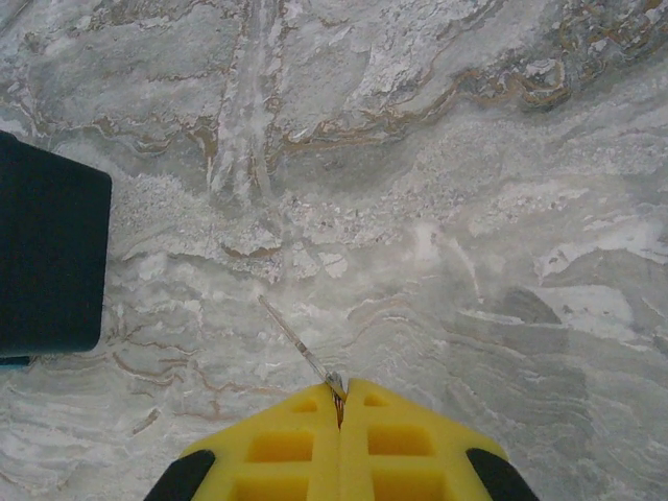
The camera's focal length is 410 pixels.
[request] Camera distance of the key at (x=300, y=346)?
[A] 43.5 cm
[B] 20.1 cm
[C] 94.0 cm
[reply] B
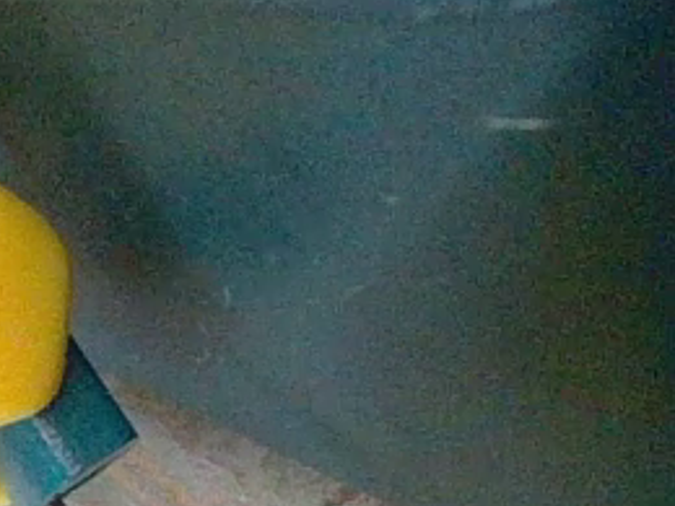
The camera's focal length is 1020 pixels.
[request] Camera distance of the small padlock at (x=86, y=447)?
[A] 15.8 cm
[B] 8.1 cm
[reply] B
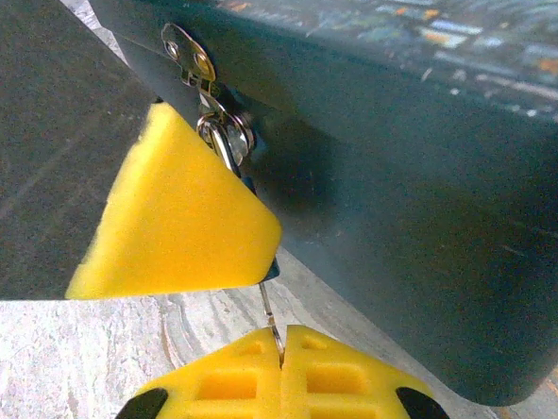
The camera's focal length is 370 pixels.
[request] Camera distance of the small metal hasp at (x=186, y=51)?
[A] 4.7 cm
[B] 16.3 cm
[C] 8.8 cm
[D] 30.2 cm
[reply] C
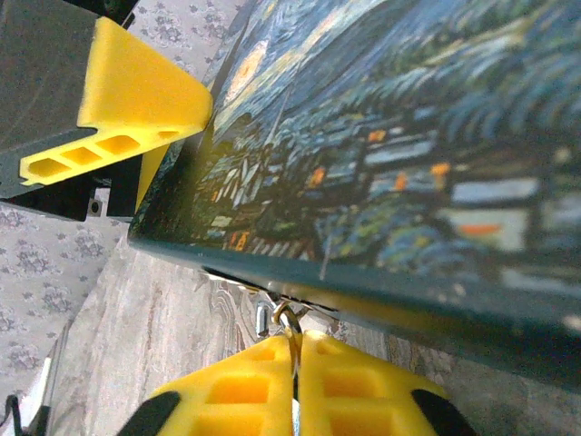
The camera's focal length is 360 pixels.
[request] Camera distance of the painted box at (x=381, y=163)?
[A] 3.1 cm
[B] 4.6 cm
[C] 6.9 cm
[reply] B
